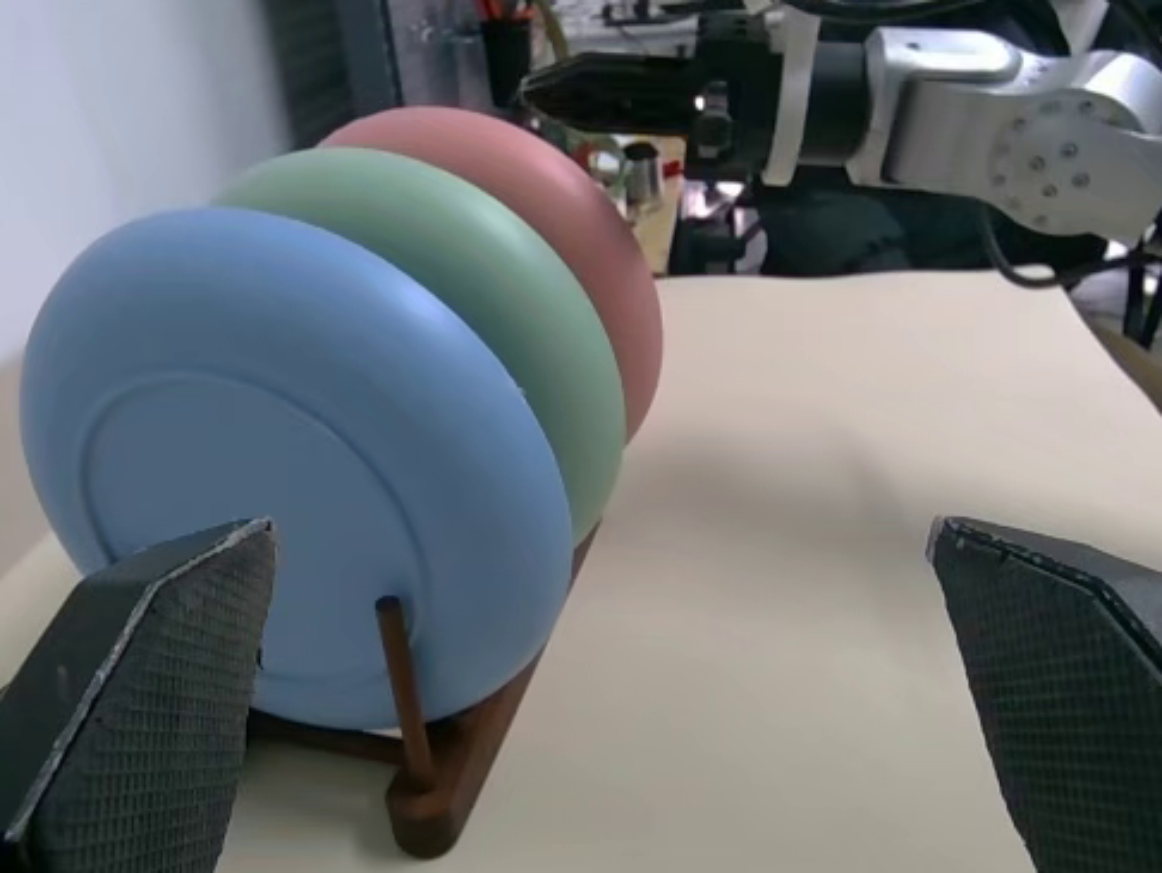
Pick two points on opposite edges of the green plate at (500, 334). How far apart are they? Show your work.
Actual span ≈ 14.9 cm
Opposite edges: (307, 151), (621, 448)
Apparent span = sqrt((621 - 307)^2 + (448 - 151)^2) = 432 px
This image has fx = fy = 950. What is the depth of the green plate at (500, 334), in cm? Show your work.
Depth = focal length * actual span / apparent span = 950 * 14.9 / 432 = 32.8 cm
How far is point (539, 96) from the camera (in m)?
0.401
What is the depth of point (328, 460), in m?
0.260
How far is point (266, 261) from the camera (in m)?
0.245
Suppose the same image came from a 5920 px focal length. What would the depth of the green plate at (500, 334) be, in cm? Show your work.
Depth = focal length * actual span / apparent span = 5920 * 14.9 / 432 = 204.2 cm
